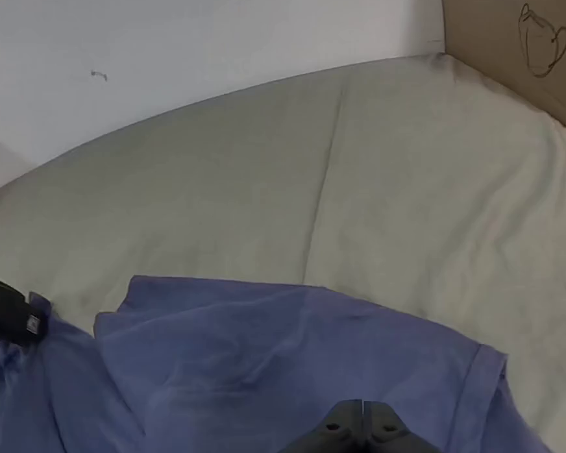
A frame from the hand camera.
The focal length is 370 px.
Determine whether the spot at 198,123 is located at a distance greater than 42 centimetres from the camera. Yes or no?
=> Yes
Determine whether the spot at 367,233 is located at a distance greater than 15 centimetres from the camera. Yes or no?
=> Yes
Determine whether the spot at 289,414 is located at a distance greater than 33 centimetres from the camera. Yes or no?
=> No
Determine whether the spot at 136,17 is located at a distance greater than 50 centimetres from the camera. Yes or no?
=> Yes
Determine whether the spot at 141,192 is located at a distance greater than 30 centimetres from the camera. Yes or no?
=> Yes
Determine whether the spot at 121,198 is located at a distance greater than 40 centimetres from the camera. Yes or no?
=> Yes
